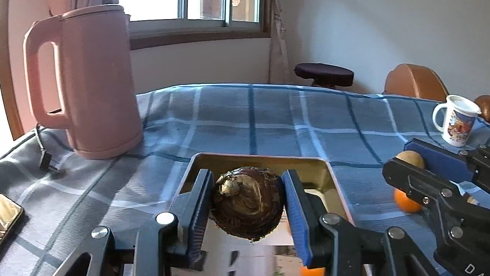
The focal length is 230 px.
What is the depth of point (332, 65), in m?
2.331
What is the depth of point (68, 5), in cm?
60.3
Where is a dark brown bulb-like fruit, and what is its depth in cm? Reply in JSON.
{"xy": [248, 196], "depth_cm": 10.2}
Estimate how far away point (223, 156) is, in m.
0.248
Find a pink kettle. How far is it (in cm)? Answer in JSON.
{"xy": [99, 116], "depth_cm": 28.5}
